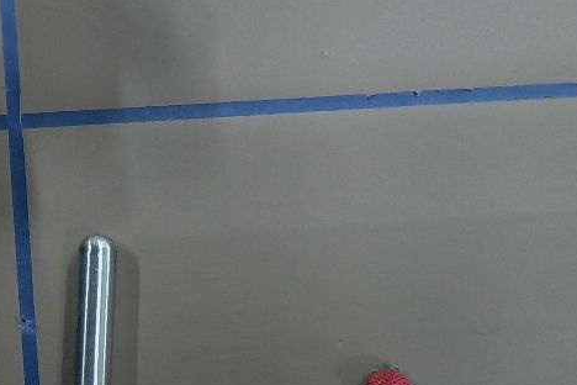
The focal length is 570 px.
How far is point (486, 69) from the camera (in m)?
0.378
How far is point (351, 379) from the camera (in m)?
0.380
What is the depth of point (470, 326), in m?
0.380
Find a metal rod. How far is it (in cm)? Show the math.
Position in the image: (96, 252)
Edge pixels: (76, 373), (109, 374)
Size in the image = √((109 − 76)² + (374 − 373)²) = 33 px
Real size ≈ 2.1 cm
Distance = focal length × real size / size in the image = 570 × 2.1 / 33 = 36.3 cm
